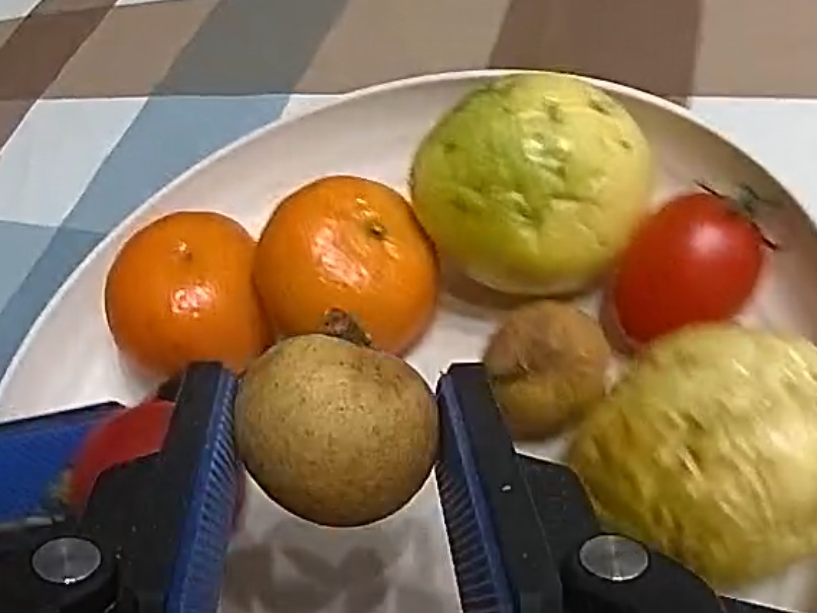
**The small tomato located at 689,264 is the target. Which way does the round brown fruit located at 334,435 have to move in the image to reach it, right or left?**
right

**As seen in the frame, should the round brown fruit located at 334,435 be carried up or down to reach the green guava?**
up

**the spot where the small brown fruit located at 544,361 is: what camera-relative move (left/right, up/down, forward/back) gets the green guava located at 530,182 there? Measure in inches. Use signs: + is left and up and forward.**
(0.0, -1.4, -0.5)

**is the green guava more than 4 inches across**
no

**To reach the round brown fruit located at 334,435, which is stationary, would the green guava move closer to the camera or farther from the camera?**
closer

